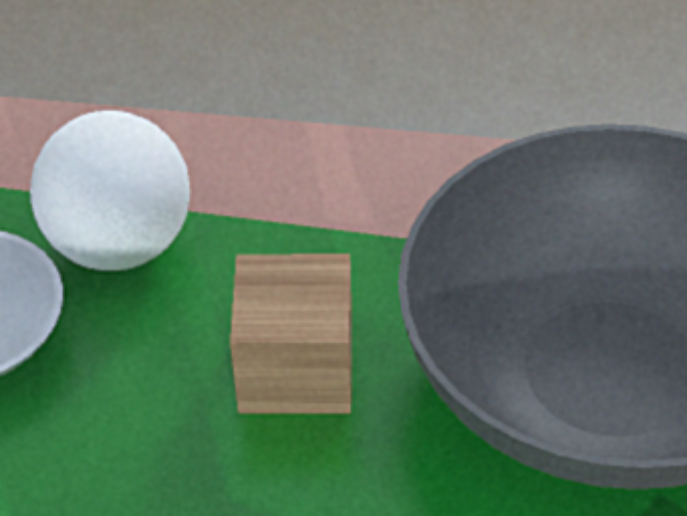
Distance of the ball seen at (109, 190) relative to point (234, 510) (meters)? Best guess: 0.139 metres.
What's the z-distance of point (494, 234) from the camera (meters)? It's roughly 0.730 metres from the lens.
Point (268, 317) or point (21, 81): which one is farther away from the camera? The more distant is point (21, 81).
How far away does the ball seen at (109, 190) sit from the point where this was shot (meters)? Around 0.707 metres.
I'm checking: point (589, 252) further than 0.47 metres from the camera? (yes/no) yes
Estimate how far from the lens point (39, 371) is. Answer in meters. It's about 0.720 metres away.
